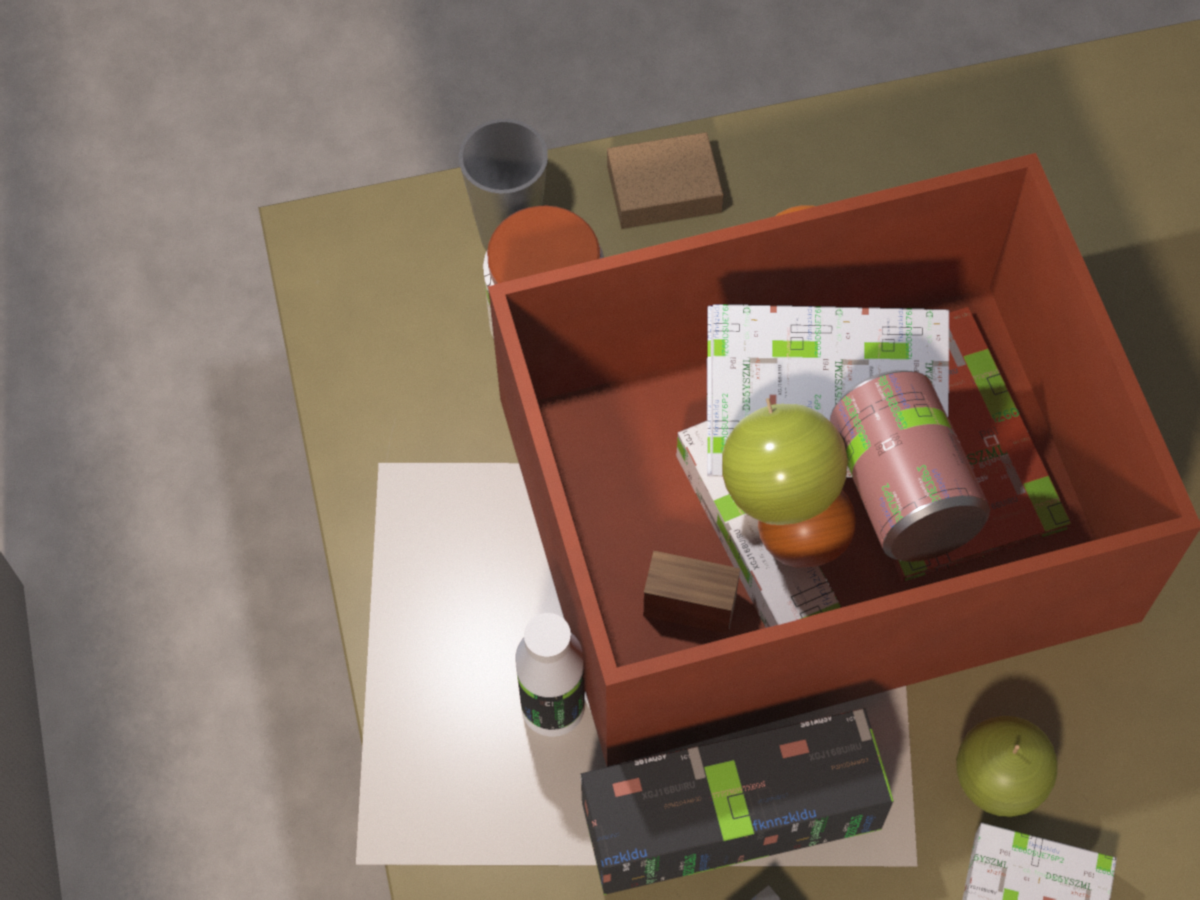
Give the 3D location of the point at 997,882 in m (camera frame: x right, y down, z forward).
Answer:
(0.265, 0.288, 1.379)

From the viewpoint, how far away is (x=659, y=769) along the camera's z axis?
1.37 meters

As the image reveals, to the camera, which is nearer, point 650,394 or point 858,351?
point 858,351

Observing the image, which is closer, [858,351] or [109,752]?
[858,351]

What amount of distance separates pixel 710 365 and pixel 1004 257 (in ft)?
0.91

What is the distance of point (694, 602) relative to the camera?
144.5cm

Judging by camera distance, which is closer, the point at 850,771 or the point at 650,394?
the point at 850,771

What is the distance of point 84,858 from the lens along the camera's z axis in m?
2.06

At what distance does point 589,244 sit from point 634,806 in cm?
41.3

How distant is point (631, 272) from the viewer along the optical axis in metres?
1.44

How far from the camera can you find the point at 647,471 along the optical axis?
1.54m

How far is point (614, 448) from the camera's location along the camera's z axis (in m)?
1.55

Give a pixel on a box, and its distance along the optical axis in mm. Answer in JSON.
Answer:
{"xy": [735, 800], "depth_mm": 1360}

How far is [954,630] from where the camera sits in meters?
1.39

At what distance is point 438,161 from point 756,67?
1.306 ft

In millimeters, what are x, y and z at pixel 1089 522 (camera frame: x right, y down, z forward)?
(359, 53, 1517)

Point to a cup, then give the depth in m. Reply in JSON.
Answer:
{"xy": [502, 167], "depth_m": 1.593}

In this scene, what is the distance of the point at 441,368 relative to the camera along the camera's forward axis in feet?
5.20

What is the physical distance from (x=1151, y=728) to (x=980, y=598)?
0.676ft
